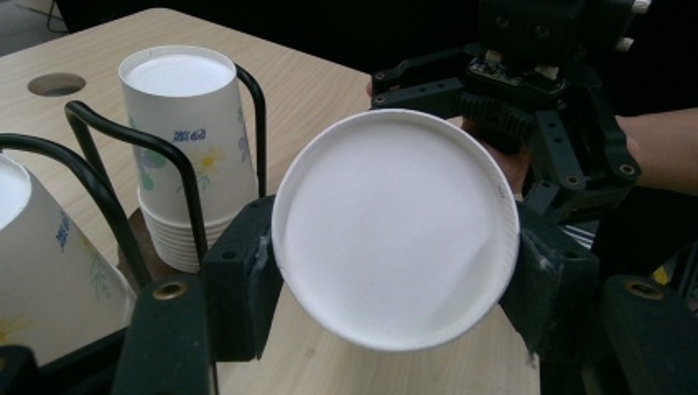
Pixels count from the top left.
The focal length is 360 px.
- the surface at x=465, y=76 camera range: 8.1 in
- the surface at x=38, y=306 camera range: 4.8 in
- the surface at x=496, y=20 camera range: 6.7 in
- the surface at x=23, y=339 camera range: 4.9 in
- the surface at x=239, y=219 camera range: 3.4 in
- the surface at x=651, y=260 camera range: 15.8 in
